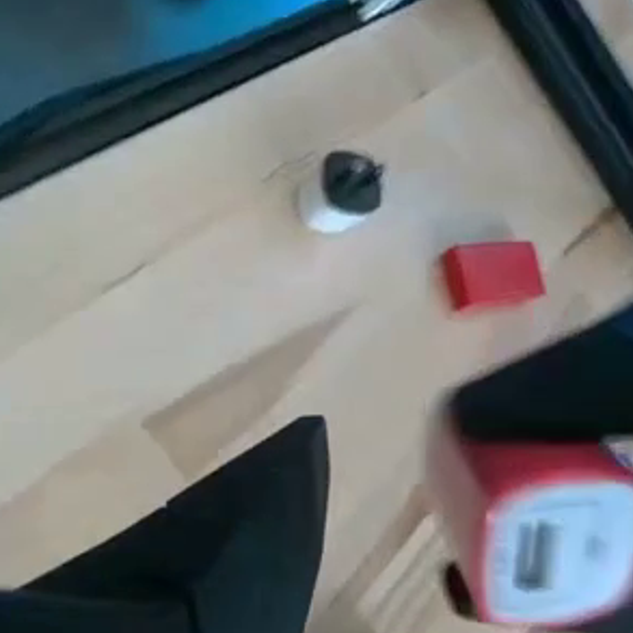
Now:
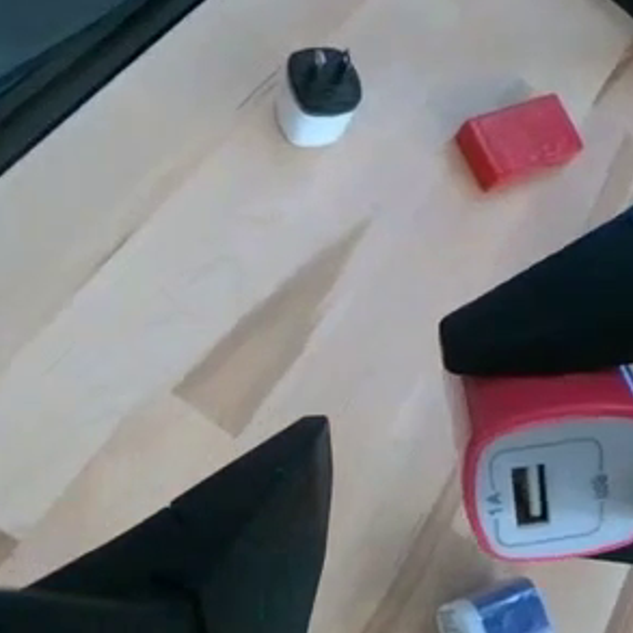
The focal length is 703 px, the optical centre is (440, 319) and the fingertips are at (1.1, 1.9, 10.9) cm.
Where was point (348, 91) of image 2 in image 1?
[370, 197]
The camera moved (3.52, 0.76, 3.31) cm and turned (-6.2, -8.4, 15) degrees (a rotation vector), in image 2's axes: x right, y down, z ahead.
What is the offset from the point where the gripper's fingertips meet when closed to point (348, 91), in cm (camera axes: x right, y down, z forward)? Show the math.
Same point in image 1: (370, 197)
Lens distortion: small
With the camera's turn undone = (370, 197) rotated by (6.2, 8.4, -15) degrees = (432, 128)
Parallax in x = 432 - 348 = 84 px
Pixels from centre = 432 - 440 = -8 px
Depth = (focal length * move right - pixels from centre * move ahead) / parallax = (703 * 3.52 - (-8) * 3.31) / 84 = (2474.56 - (-26.48)) / 84 = 2501.04 / 84 = 29.8 cm
Right of the camera = (x - centre x) * depth / focal length = (348 - 440) * 29.8 / 703 = -3.9 cm
Down from the camera = (y - centre y) * depth / focal length = (91 - 319) * 29.8 / 703 = -9.7 cm
Offset = (right, down, depth) - fingertips = (-3.9, -9.7, 29.8) - (1.1, 1.9, 10.9) = (-5.0, -11.6, 18.9) cm
Between the fingers? no
